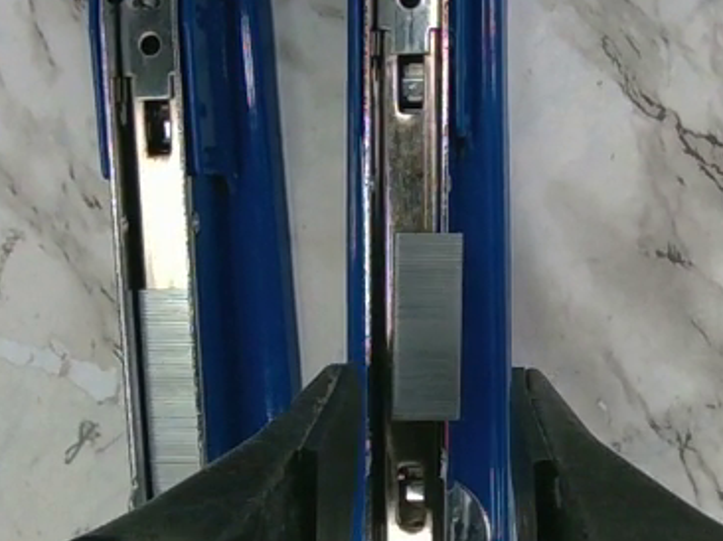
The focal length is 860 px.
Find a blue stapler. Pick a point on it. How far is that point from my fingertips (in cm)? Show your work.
Where the fingertips would meet: at (438, 384), depth ≈ 14.9 cm
Blue stapler: at (182, 12), depth ≈ 16.0 cm
Ahead = object depth - fingertip depth = 16.0 - 14.9 = 1.1 cm
Right of the fingertips ≈ -4.8 cm
Down from the fingertips ≈ -6.8 cm
Total distance = √(ahead² + right² + down²) = √(1.1² + (-4.8)² + (-6.8)²) = 8.4 cm
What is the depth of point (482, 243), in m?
0.18
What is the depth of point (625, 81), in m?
0.18
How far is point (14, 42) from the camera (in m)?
0.19
